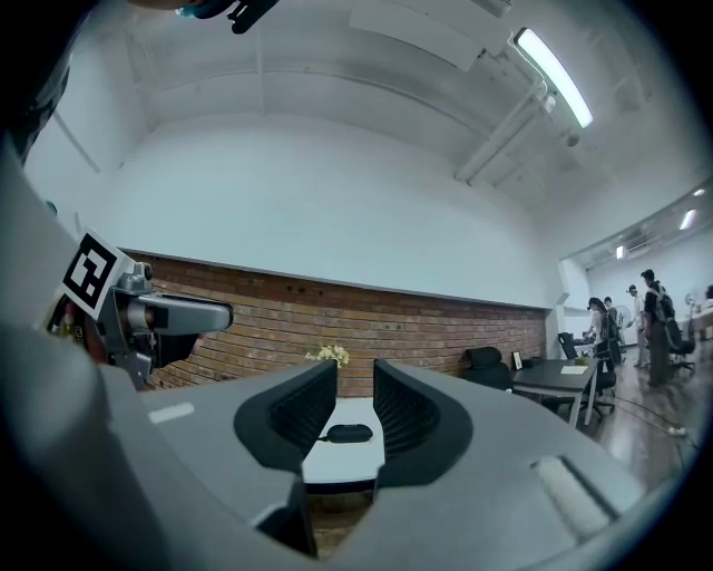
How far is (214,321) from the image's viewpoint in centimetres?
13.6

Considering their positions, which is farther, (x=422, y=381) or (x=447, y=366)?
(x=447, y=366)

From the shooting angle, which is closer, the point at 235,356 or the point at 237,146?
the point at 235,356

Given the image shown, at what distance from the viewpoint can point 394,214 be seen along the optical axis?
115.8 centimetres

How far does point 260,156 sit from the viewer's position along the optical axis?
101.3 centimetres

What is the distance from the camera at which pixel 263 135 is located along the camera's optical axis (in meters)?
1.076

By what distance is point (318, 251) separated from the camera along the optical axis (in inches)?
37.03

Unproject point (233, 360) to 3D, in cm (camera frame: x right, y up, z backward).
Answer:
(-71.4, -47.0, -79.1)

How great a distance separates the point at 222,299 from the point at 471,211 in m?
2.223

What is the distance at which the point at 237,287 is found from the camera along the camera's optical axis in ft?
2.989

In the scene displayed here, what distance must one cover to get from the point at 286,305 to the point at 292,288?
0.107m

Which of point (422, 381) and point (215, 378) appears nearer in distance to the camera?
point (422, 381)

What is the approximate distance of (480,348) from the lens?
43.78 inches

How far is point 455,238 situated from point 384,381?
4.832ft

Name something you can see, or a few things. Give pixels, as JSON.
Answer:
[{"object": "glasses case", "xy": [348, 433]}]

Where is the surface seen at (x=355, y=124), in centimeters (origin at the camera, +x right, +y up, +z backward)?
(-1.0, 159.9, -137.1)

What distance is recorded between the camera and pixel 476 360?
1.030 m

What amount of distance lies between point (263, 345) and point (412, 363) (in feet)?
3.124
